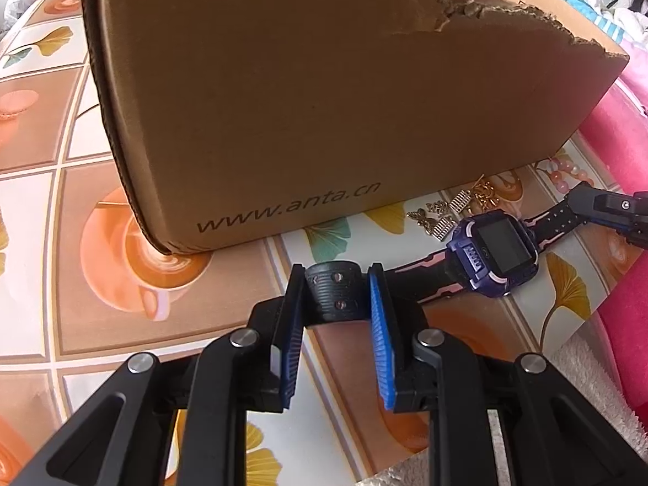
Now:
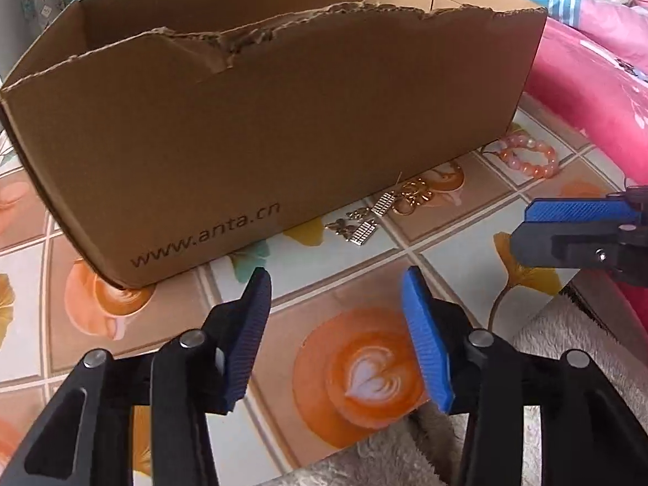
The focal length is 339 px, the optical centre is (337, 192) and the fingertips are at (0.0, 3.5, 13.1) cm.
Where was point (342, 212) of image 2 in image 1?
[422, 202]
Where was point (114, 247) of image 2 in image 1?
[180, 201]
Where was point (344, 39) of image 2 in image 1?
[520, 41]
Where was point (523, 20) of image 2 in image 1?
[615, 63]
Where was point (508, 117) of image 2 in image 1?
[563, 141]
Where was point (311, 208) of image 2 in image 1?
[397, 194]
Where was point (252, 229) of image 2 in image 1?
[339, 205]
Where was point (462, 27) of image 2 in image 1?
[584, 58]
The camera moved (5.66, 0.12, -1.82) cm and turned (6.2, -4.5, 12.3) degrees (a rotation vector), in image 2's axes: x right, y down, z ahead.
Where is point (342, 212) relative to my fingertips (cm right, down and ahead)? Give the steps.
Same point in image 1: (422, 202)
Lens distortion: small
With the camera's turn undone = (422, 202) rotated by (-6.2, 4.5, -12.3) degrees = (456, 217)
Disparity in x = 456 - 342 = 114 px
Pixels from centre = 456 - 337 = 119 px
Depth = (focal length · move right - pixels from centre · move ahead) / disparity = (339 · 5.66 - 119 · (-1.82)) / 114 = (1918.74 - (-216.58)) / 114 = 2135.32 / 114 = 18.7 cm
Right of the camera = (x - centre x) · depth / focal length = (342 - 337) · 18.7 / 339 = 0.3 cm
Down from the camera = (y - centre y) · depth / focal length = (212 - 192) · 18.7 / 339 = 1.1 cm
Offset = (right, down, depth) - fingertips = (0.3, 1.1, 18.7) - (0.0, 3.5, 13.1) = (0.3, -2.4, 5.6) cm
Is that point where the fingertips would close? no
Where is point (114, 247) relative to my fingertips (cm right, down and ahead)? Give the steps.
Same point in image 1: (180, 201)
Lens distortion: too large to triangulate
Depth by eye ≈ 11.8 cm
Right of the camera ≈ -9.3 cm
Down from the camera ≈ 2.3 cm
Offset = (right, down, depth) - fingertips = (-9.3, 2.3, 11.8) - (0.0, 3.5, 13.1) = (-9.3, -1.2, -1.3) cm
Is that point where the fingertips would close? no
